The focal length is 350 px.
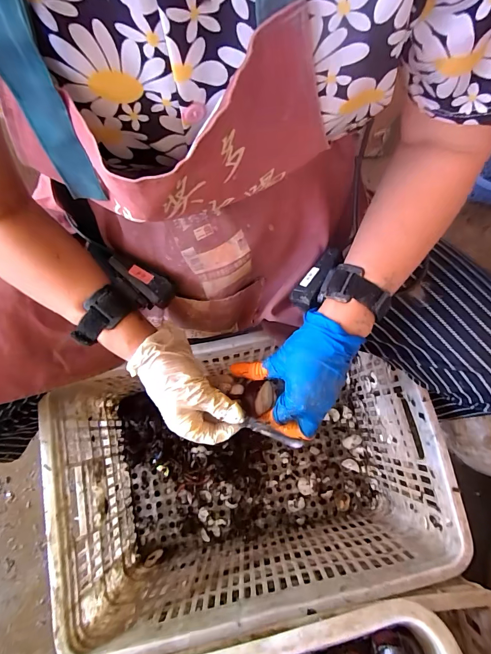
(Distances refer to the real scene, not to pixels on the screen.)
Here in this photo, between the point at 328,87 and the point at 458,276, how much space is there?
0.254 m

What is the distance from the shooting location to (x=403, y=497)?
0.593m

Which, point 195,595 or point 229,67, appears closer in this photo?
point 229,67

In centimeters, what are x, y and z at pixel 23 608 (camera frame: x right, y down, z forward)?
(-41.8, 53.3, 65.9)

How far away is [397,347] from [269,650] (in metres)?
0.324

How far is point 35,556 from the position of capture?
683mm

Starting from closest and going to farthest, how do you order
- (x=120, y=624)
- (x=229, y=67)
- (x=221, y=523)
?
(x=229, y=67), (x=120, y=624), (x=221, y=523)

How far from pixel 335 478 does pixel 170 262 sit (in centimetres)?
57.8

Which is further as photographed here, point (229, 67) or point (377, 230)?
point (377, 230)

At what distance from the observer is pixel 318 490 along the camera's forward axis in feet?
2.322

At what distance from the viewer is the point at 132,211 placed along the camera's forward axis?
242mm

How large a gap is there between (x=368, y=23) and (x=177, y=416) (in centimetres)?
31.8

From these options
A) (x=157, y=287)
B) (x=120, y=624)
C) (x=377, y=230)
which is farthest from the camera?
(x=120, y=624)

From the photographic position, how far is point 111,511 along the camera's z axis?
1.979 ft

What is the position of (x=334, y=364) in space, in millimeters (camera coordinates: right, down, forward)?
(84, 36, 332)

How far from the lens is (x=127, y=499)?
68.5 cm

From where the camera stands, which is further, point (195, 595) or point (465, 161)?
point (195, 595)

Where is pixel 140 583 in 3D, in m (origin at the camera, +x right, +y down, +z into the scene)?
(-0.174, 0.427, 0.579)

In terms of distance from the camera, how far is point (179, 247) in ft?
1.166

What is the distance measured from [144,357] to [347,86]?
0.262m

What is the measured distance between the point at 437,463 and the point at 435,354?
18.2 cm

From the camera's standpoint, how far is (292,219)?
1.190 ft

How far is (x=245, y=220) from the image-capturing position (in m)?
0.340
